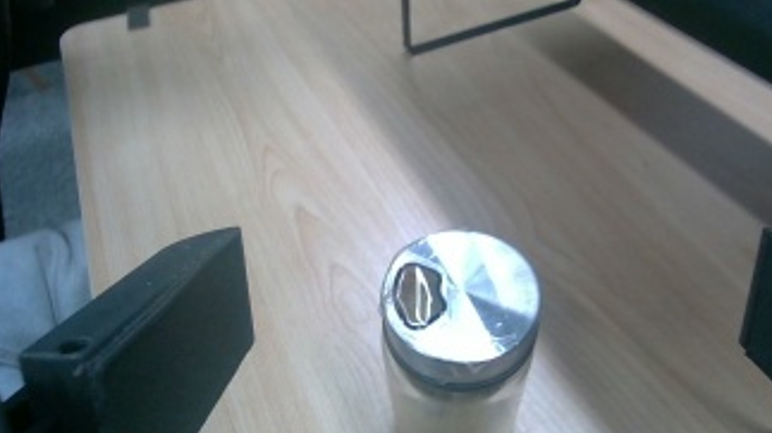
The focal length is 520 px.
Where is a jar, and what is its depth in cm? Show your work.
Location: (462, 300)
Opposite edges: (383, 351), (531, 351)
Size in pixels = 531 - 383 = 148 px
Actual size ~ 6.9 cm
Distance = focal length * actual size / size in pixels = 520 * 6.9 / 148 = 24.2 cm
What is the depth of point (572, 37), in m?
0.643
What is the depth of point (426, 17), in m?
0.677
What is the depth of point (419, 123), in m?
0.524
